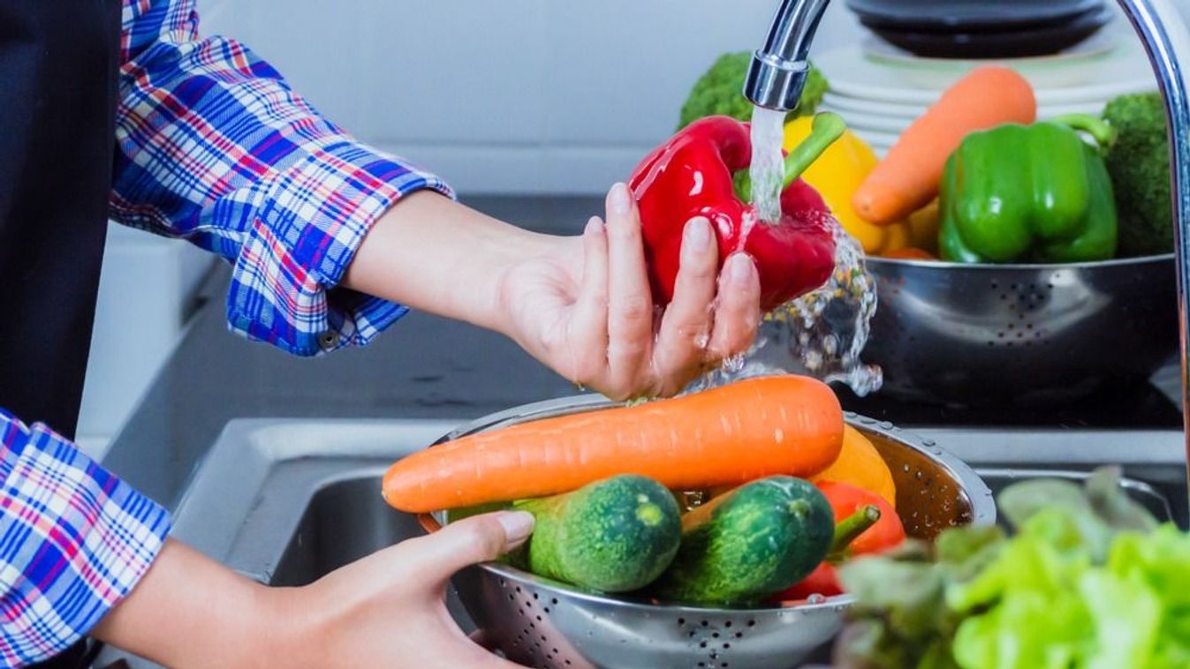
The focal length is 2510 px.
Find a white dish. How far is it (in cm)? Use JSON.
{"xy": [935, 81], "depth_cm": 177.1}
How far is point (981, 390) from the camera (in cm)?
147.4
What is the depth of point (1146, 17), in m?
0.99
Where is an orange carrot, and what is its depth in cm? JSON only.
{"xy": [633, 447], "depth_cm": 120.6}
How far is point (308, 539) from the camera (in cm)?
134.7
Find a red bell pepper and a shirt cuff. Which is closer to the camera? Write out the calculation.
Red bell pepper: pixel (729, 212), depth ≈ 118.3 cm
Shirt cuff: pixel (318, 249), depth ≈ 131.8 cm
Depths: 118.3 < 131.8
Answer: red bell pepper
